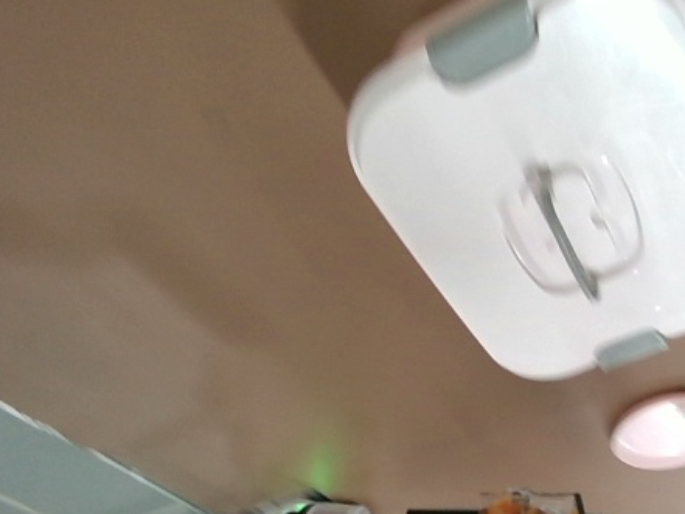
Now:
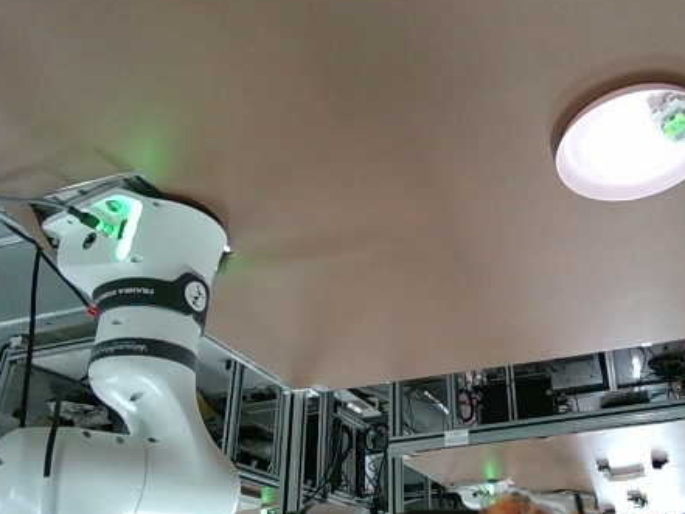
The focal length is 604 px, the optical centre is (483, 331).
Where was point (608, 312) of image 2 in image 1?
out of view
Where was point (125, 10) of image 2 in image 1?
[322, 405]
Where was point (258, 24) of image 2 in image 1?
[401, 400]
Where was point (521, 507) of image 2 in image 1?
on the gripper
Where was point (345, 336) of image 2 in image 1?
out of view
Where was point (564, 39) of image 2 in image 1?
[602, 379]
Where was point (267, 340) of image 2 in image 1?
out of view
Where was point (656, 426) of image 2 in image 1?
out of view
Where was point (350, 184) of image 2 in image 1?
[462, 478]
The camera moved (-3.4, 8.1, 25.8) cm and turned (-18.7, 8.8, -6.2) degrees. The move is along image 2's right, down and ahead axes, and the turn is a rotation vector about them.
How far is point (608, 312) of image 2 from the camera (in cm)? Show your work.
Match in image 1: out of view, so can't triangulate
Estimated depth ~ 111.1 cm
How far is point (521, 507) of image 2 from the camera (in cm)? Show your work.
Match in image 1: it moves with the camera, so can't triangulate
Estimated depth ~ 13.9 cm
